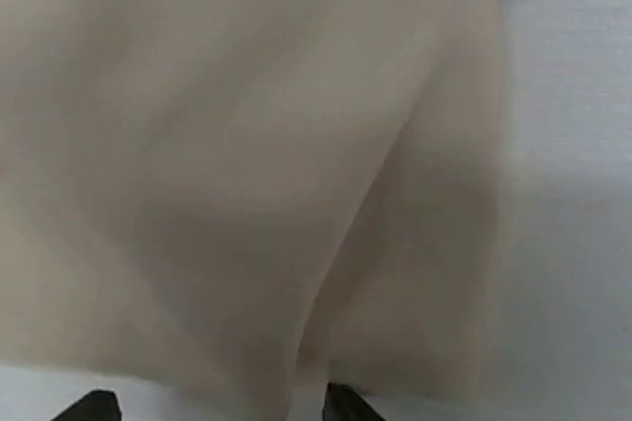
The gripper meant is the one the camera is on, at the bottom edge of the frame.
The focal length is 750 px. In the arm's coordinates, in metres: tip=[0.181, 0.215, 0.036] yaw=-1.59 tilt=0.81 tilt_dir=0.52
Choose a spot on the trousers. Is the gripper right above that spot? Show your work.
Trousers: at (111, 133)
Going straight down, the gripper lands at: (251, 387)
Offset right in the image ≈ -0.031 m
Offset up in the image ≈ 0.053 m
Image right, in the arm's axes = (cos(yaw), sin(yaw)) = (cos(-1.59), sin(-1.59)) = (-0.019, -1.000)
Image up, in the arm's axes = (-sin(yaw), cos(yaw)) = (1.000, -0.019)
Move = offset right × image right + offset up × image up = -0.031 × (-0.019, -1.000) + 0.053 × (1.000, -0.019) = (0.054, 0.030) m
Goal = tip + move = (0.181, 0.215) + (0.054, 0.030) = (0.235, 0.245) m
Length of the move = √(0.054² + 0.030²) = 0.062 m
Lined up (within 0.02 m)? 0.062 ≥ 0.02, so no
